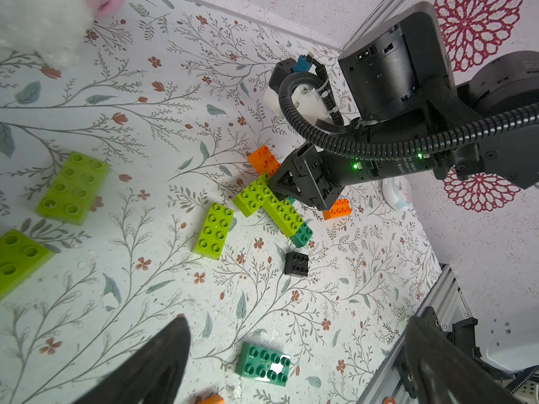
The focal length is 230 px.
If a strip of tape covers one side edge of the picture far enough to hide the orange brick seen at (342, 208) but not the oblong lime green studded brick seen at (66, 204), which edge is it on: right or left? Return JSON.
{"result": "right"}
Is it true or false that the orange brick seen at (342, 208) lies on the side of the oblong lime green studded brick seen at (66, 204) opposite the left? Return JSON.
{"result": "true"}
Suppose the oblong lime green studded brick seen at (66, 204) and the orange brick seen at (342, 208) were shifted, keeping their distances from the camera, so it looked straight through both. Which would be in front, the orange brick seen at (342, 208) or the oblong lime green studded brick seen at (66, 204)? Return JSON.
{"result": "the oblong lime green studded brick"}
